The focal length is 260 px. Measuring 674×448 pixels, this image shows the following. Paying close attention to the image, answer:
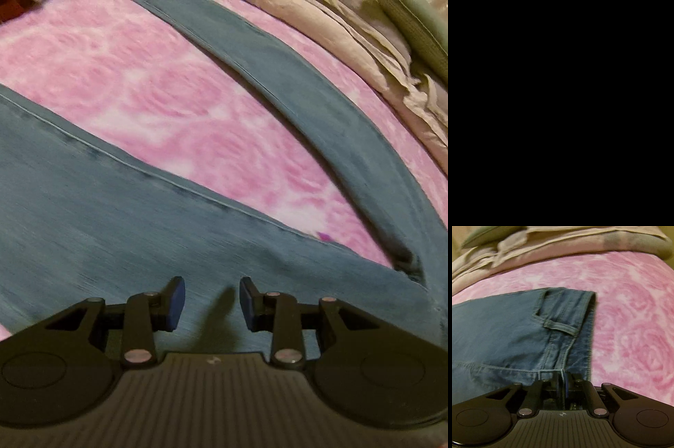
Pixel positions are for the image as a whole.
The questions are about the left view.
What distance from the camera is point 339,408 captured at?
0.040m

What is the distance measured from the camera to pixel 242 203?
23.6 centimetres

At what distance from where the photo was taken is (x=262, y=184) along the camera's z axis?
0.253m

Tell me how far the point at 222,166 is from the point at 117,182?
0.333ft

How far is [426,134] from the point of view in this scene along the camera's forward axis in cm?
45.9

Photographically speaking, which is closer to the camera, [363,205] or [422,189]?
[363,205]

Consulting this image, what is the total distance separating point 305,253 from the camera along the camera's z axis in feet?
0.686

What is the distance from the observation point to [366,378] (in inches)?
1.86

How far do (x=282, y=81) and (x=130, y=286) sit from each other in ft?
1.114

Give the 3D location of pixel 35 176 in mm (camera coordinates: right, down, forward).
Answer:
(-149, -37, 162)

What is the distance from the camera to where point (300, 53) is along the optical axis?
0.405m

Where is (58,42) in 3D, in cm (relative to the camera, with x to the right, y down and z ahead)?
(-21.5, -24.0, 22.1)

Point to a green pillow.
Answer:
(435, 41)

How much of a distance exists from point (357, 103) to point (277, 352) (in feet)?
1.649

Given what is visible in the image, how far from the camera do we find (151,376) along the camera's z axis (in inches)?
2.09

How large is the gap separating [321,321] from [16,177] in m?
0.227

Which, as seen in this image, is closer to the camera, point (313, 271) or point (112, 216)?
point (112, 216)
